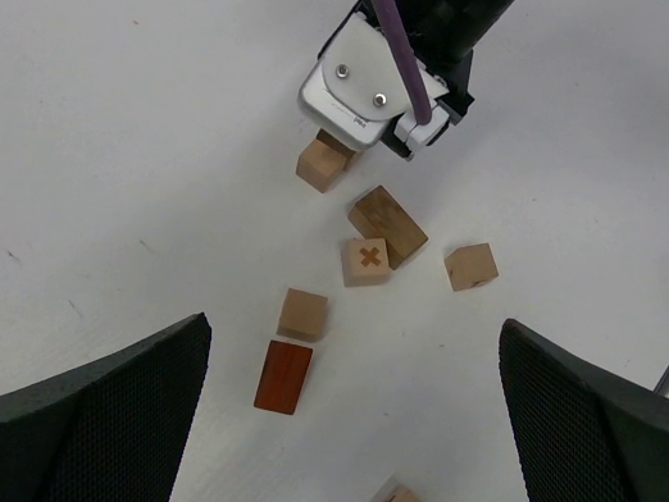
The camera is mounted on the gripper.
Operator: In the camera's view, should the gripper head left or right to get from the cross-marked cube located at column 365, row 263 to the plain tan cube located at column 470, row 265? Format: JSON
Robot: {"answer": "right"}
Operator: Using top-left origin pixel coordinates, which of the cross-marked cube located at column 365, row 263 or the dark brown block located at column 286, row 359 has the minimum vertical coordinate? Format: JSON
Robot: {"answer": "the cross-marked cube"}
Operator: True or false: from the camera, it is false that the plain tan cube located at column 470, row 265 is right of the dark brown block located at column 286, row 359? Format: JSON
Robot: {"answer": "false"}
